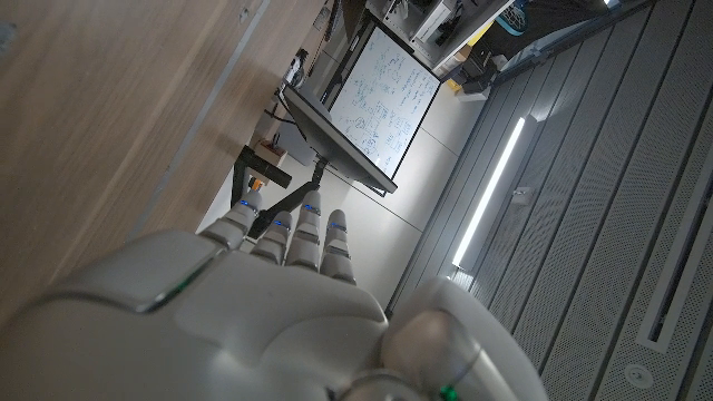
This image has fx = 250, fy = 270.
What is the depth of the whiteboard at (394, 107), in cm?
223.8
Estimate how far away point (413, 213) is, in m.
2.611
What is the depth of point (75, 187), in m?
0.183
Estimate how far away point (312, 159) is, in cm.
171.8
